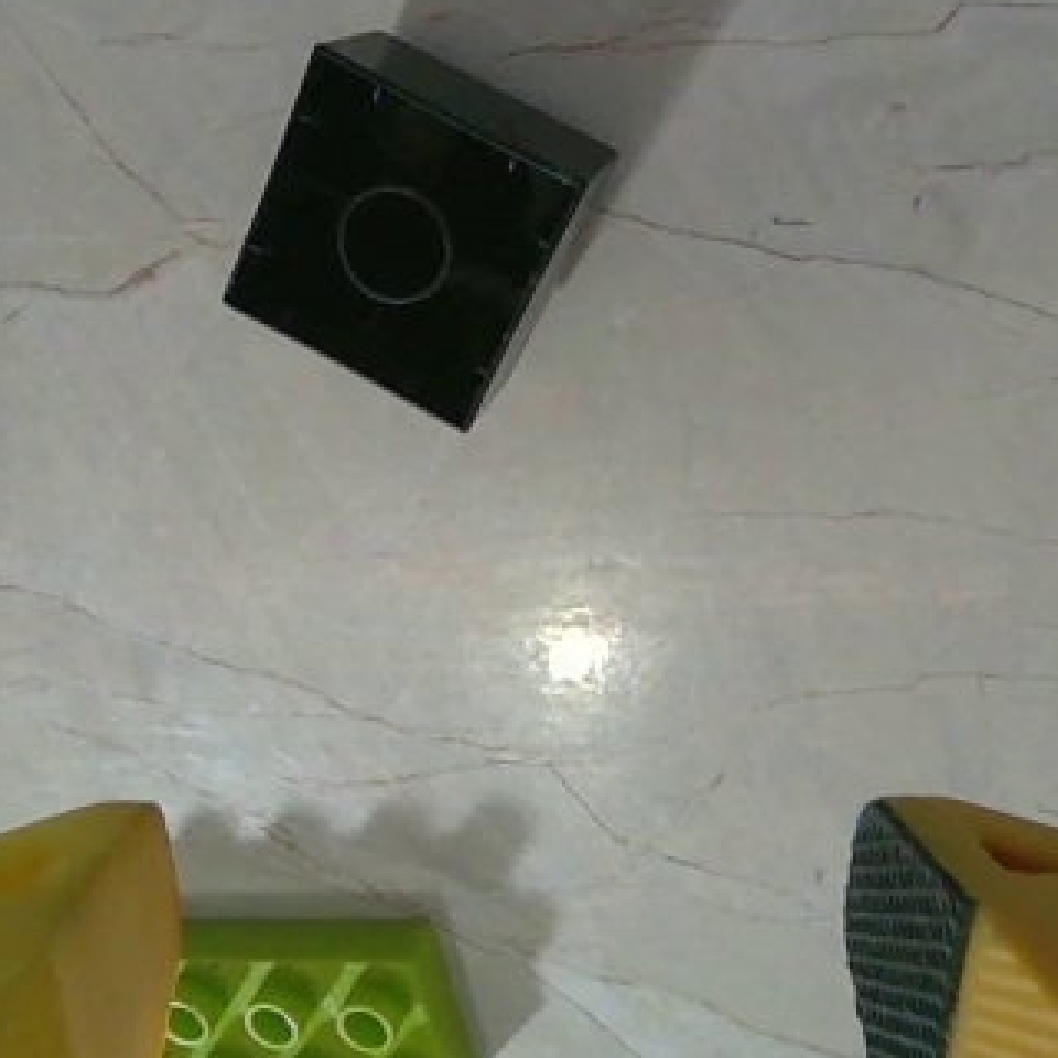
Q: If the black lego at 421,233 marks the destination, how far should the lime green lego at 309,1023 travel left/right, up/down and forward/back as the camera sees it?
A: Right by 21 mm / up by 116 mm / back by 62 mm.
Q: Is the black lego at 421,233 under 20 mm across? Write 1 for yes and 0 for no.
A: 0
